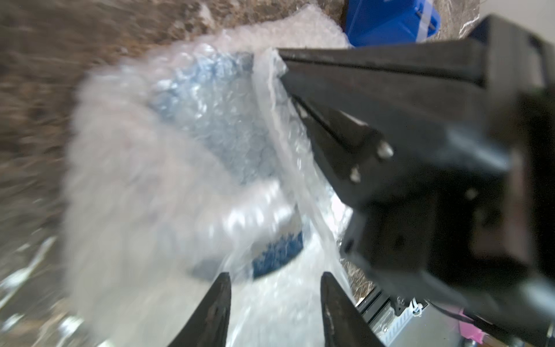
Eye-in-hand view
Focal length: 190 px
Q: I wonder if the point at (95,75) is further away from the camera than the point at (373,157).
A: Yes.
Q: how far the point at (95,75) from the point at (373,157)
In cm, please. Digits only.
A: 15.1
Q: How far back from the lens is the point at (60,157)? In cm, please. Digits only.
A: 10.7
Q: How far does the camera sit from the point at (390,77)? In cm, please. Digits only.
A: 6.5
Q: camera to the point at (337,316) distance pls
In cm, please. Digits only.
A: 7.0
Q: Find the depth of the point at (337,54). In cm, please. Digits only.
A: 7.6
